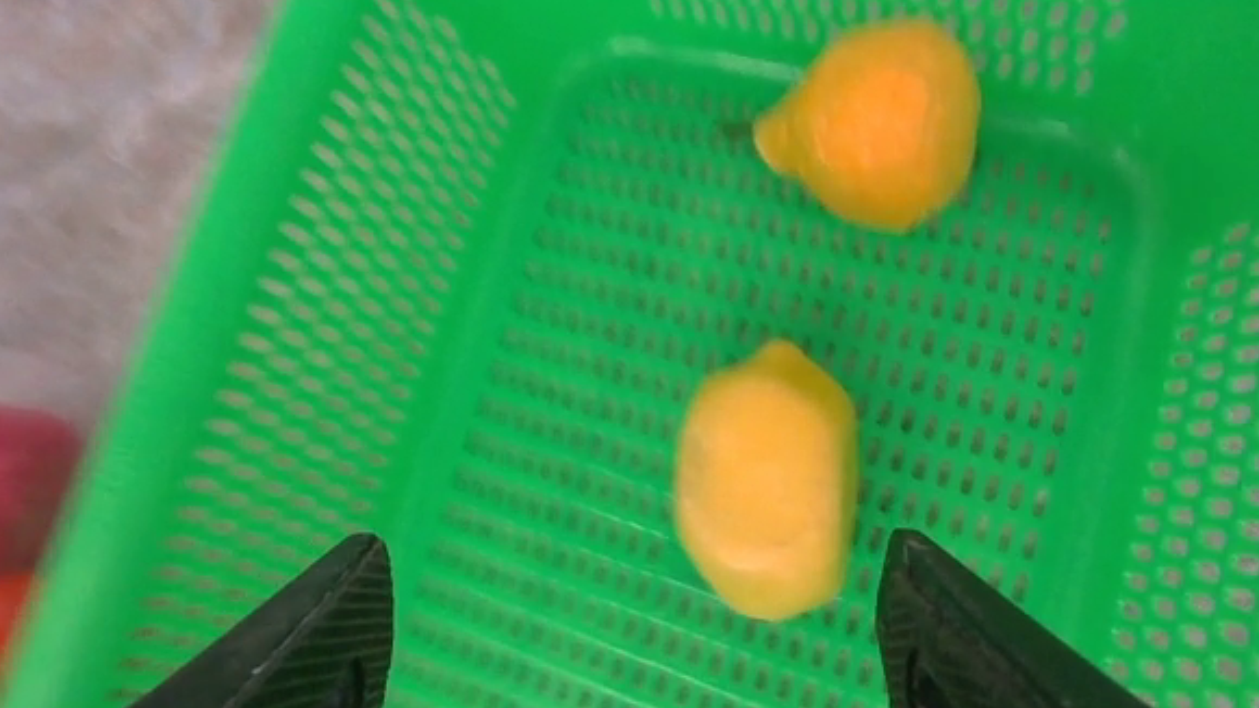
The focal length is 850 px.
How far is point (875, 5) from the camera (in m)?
0.240
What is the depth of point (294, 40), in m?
0.210
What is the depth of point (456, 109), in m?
0.258
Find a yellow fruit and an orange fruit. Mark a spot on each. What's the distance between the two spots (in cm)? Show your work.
Yellow fruit: pixel (765, 483), depth ~ 20.6 cm
Orange fruit: pixel (873, 122), depth ~ 21.6 cm
Gap in the image plane ~ 9.4 cm
Depth gap = 21.6 - 20.6 = 1.0 cm
Distance = sqrt(gap in the image plane**2 + depth gap**2) = sqrt(9.4**2 + 1.0**2) = 9.5 cm
